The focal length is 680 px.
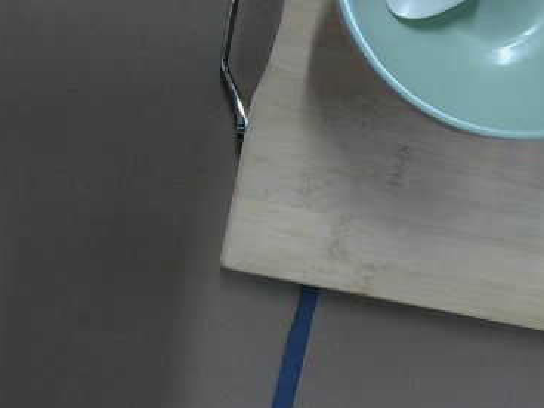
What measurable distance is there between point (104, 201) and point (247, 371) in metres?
0.105

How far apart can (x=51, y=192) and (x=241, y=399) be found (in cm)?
13.2

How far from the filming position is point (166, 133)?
32.3 centimetres

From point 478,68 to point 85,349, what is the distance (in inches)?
8.73

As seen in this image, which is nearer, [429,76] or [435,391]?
[429,76]

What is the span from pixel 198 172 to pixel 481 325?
0.506ft

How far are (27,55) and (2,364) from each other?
0.144m

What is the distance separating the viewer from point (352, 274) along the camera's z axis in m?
0.317

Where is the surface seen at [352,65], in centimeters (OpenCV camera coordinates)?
(3.6, -6.3, 30.4)

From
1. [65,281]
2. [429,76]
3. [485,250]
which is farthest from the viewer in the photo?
[65,281]

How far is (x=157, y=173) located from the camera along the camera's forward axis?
1.069ft

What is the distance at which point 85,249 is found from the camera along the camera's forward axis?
13.05 inches

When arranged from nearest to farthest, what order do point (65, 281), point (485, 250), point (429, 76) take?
point (429, 76)
point (485, 250)
point (65, 281)

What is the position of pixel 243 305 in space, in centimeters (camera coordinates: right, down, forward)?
(-1.3, 4.8, 33.1)

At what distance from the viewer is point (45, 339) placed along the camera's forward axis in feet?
1.106

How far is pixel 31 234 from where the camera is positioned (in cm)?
33.2

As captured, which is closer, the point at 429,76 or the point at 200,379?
the point at 429,76

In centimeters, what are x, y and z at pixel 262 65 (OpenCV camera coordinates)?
(-0.4, -6.5, 31.8)

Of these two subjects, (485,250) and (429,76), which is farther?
(485,250)

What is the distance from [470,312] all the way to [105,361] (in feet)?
0.570

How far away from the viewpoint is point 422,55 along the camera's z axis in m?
0.275

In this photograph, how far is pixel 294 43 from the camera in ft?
0.999

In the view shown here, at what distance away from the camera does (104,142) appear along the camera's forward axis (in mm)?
325
